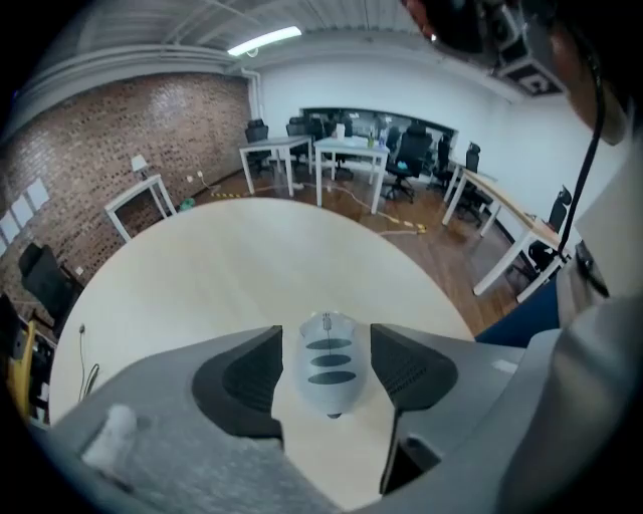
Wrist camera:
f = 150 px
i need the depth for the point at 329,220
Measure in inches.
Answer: roughly 13.3 in
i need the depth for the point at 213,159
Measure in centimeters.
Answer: roughly 240.4 cm
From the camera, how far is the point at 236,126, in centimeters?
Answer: roughly 259.0 cm
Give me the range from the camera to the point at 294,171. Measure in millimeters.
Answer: roughly 3040 mm
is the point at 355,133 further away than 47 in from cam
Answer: yep
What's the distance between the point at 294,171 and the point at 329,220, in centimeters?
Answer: roughly 328.3 cm
